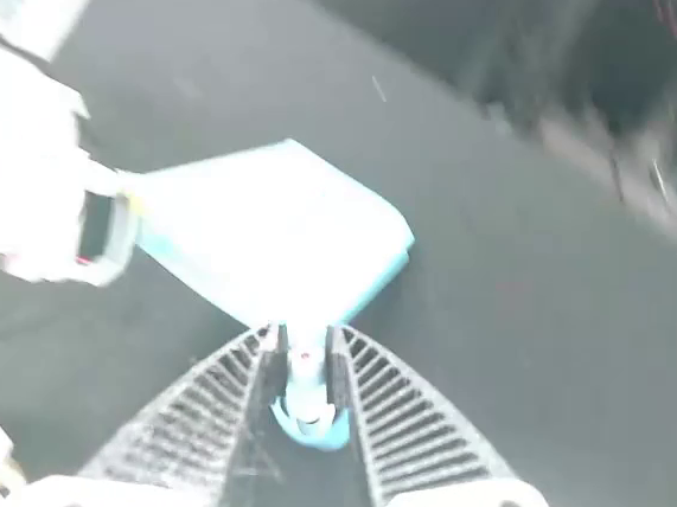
**Question:** Does pixel (672, 194) lie beyond 110 centimetres of the camera? Format: JSON
**Answer:** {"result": true}

**Question:** Estimate the camera's range to pixel (466, 184). Use cm. Format: JSON
**Answer:** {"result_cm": 48.6}

**Question:** So how far away from us is pixel (492, 171) in this picture? Use cm. Format: JSON
**Answer:** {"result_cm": 49.9}

